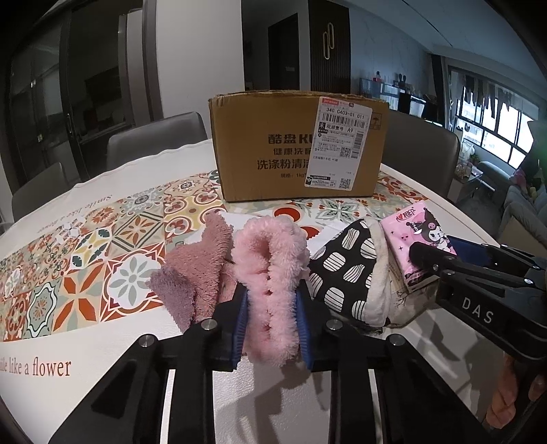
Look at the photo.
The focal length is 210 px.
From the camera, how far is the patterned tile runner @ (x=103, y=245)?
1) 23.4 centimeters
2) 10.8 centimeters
1
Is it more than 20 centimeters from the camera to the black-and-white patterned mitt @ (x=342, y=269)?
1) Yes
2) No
2
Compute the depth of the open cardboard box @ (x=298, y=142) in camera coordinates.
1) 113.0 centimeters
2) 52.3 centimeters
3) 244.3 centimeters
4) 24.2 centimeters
4
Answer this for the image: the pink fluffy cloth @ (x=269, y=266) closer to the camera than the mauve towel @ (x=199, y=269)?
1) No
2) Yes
2
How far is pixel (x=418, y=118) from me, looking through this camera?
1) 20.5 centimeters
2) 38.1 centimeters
2
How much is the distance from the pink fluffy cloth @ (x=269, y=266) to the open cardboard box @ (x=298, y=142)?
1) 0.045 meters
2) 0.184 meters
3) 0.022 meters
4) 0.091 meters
2
